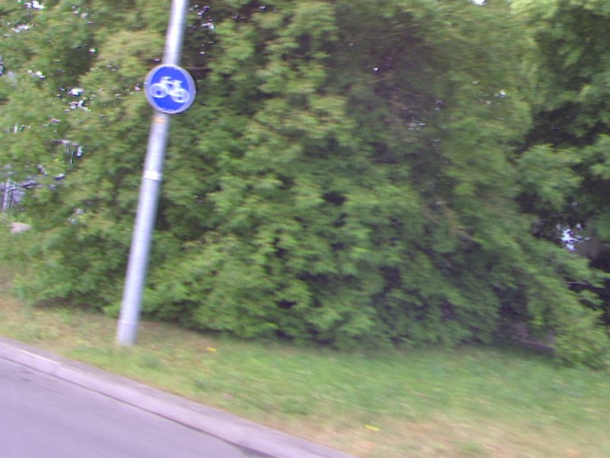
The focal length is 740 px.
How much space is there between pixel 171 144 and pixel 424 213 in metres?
2.98

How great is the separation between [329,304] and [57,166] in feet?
10.3

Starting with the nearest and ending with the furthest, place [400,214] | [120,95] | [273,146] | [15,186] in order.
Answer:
[273,146]
[400,214]
[120,95]
[15,186]

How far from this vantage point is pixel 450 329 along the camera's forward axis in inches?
350

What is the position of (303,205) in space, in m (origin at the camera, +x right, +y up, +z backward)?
(0.00, 0.20, -6.89)

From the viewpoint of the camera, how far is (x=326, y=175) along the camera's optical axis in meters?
7.57

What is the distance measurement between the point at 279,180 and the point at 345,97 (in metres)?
1.68

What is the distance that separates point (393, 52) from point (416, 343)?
336 centimetres

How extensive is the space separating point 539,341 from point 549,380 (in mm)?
2335

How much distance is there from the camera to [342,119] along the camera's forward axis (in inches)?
265

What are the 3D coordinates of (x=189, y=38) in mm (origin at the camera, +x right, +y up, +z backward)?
(-1245, 2015, -8344)

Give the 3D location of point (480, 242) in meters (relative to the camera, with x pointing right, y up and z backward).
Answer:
(2.03, -0.15, -8.37)

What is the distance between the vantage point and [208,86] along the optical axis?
807 cm

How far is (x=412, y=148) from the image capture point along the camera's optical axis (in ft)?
25.4

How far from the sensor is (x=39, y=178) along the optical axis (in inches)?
329

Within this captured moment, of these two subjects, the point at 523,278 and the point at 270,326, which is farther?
the point at 523,278

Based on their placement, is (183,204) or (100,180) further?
(100,180)

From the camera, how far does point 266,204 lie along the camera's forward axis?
23.8ft

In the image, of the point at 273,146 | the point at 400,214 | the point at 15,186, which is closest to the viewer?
the point at 273,146

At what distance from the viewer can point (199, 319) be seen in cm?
774

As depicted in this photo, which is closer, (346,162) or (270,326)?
(270,326)

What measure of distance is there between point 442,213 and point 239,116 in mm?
2622

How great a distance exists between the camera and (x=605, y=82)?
11.4 meters
